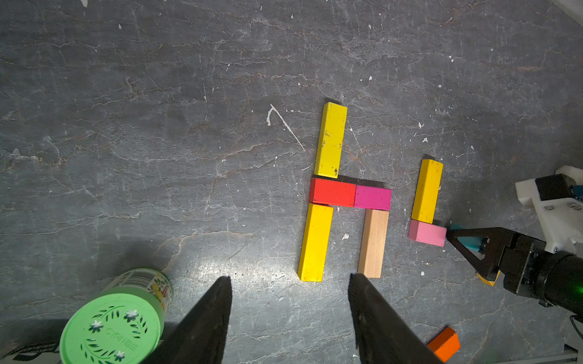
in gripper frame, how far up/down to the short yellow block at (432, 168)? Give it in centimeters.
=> Down by 4.5 cm
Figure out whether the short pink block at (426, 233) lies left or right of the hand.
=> Right
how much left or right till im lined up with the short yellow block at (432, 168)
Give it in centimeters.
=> Right by 21.7 cm
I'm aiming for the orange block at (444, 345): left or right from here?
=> Right
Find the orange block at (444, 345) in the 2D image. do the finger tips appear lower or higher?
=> Higher
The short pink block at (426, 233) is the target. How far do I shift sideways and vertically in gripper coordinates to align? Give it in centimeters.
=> Right by 20.5 cm, then down by 12.5 cm
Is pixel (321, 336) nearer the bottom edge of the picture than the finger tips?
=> Yes
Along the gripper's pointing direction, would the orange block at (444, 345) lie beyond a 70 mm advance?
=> Yes
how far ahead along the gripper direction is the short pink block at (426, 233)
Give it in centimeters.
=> 17.6 cm
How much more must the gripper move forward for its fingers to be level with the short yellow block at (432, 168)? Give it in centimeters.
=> 22.1 cm
